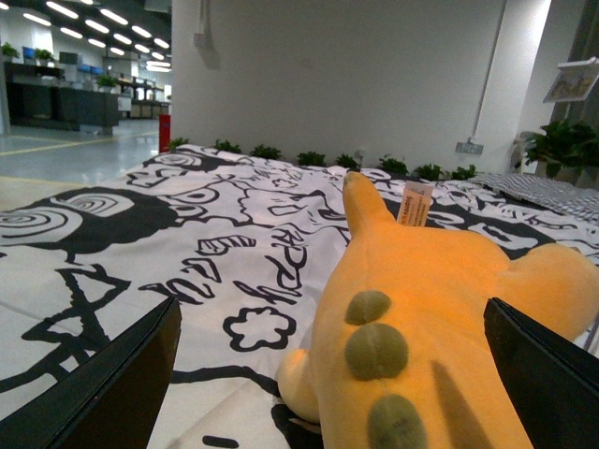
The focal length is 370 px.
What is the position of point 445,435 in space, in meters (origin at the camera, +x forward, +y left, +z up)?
(0.108, -0.043, -0.061)

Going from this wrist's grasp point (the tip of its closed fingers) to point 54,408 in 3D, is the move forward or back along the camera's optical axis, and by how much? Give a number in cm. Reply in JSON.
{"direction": "back", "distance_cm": 3.8}

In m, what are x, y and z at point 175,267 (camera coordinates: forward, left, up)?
(0.392, 0.131, -0.041)

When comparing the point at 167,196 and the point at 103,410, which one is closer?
the point at 103,410

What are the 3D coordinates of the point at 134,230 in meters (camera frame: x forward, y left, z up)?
(0.506, 0.225, -0.003)

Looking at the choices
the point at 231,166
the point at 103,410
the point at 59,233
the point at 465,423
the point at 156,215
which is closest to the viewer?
the point at 103,410

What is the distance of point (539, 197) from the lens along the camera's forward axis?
112.8 cm

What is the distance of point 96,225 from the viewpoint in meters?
0.497

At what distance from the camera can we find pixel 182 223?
572 mm

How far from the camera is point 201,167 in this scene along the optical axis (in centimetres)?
104.1

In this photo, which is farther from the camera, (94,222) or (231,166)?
(231,166)

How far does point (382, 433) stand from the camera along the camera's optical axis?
0.109m

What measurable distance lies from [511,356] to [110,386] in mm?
89

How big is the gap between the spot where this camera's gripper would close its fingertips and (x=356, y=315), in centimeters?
5.2

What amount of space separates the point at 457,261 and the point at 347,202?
10.7 centimetres

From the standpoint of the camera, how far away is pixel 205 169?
102.1 centimetres

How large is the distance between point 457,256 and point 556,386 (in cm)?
13.0

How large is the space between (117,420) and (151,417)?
0.016m

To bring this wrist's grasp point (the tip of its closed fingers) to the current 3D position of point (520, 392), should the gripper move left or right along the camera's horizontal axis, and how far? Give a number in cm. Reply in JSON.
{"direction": "right", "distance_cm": 4.4}

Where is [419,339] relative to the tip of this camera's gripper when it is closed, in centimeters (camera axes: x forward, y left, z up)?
(3.2, -3.5, -1.7)

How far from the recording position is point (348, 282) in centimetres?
20.0

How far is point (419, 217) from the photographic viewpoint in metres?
0.277

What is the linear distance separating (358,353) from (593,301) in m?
0.128

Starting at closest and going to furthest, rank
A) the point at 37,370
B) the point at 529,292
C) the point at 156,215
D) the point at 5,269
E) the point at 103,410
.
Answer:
the point at 103,410, the point at 529,292, the point at 37,370, the point at 5,269, the point at 156,215

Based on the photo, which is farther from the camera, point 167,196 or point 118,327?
point 167,196

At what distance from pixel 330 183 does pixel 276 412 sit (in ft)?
2.519

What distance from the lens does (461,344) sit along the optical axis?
5.20 inches
